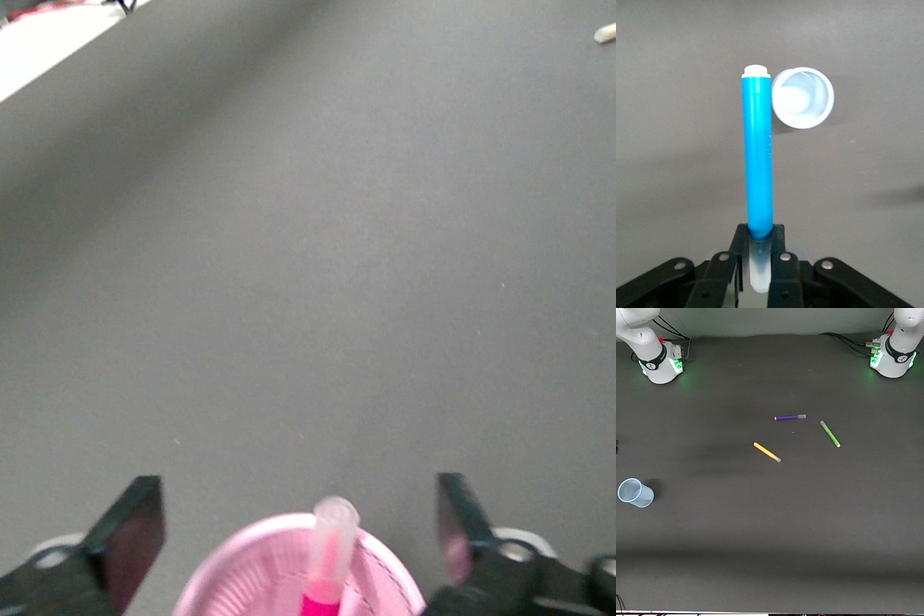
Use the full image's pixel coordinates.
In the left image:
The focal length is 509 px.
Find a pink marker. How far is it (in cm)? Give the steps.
Pixel: (330, 560)
Edges: (309, 560), (349, 566)
Apparent span = sqrt((349 - 309)^2 + (566 - 560)^2) = 40 px
Actual span ≈ 1.5 cm
Distance from the camera = focal length * actual span / apparent span = 509 * 1.5 / 40 = 19.1 cm
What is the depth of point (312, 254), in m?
0.395
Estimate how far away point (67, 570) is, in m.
0.103
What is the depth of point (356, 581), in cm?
20.0
